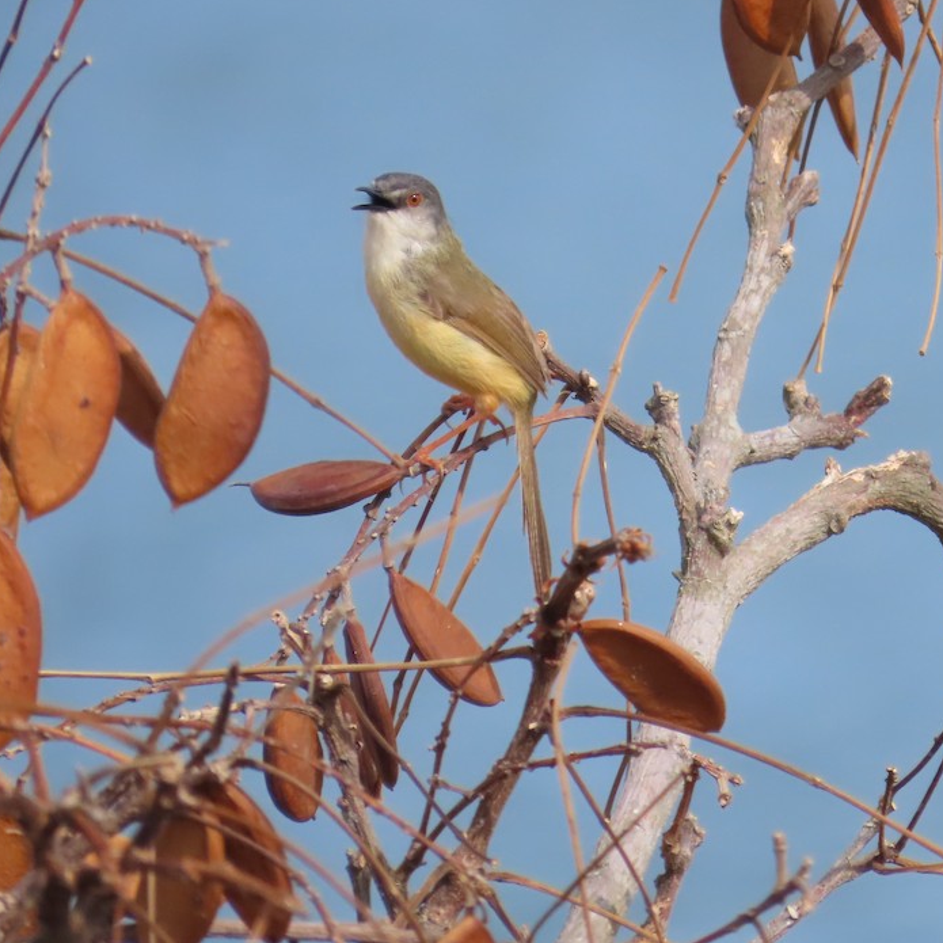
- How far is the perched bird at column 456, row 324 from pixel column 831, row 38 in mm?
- About 215 millimeters.
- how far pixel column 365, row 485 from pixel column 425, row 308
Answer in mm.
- About 229 millimeters.
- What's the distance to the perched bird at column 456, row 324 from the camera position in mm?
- About 777 millimeters.
